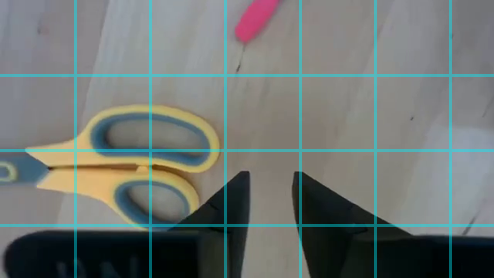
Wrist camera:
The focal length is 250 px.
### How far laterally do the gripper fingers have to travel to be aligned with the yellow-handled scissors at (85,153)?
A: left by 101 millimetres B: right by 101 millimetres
A

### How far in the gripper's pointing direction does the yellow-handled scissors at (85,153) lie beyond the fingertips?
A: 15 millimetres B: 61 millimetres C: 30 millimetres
C

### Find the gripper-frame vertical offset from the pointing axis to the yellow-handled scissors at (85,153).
Up by 2 millimetres

